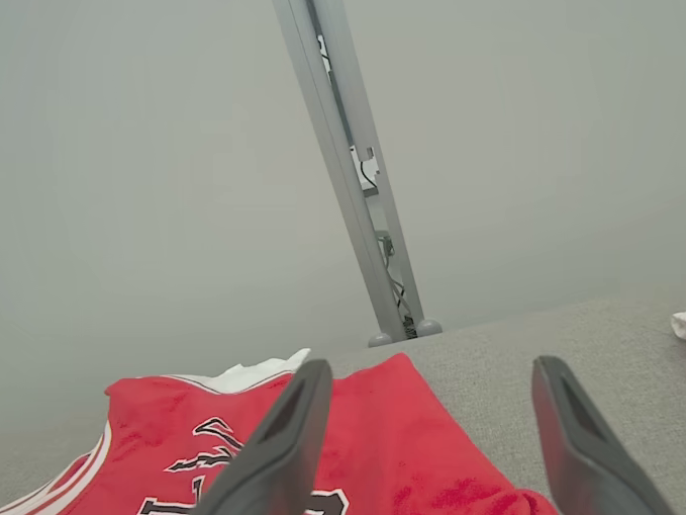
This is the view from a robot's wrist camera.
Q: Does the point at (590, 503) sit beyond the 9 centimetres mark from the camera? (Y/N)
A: N.
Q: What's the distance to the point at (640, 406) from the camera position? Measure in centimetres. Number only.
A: 26.0
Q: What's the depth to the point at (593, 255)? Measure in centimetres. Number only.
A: 64.9
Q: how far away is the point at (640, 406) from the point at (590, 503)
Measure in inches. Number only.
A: 9.4
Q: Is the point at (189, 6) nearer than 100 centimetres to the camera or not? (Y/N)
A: Y.
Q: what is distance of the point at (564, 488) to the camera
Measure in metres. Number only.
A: 0.077
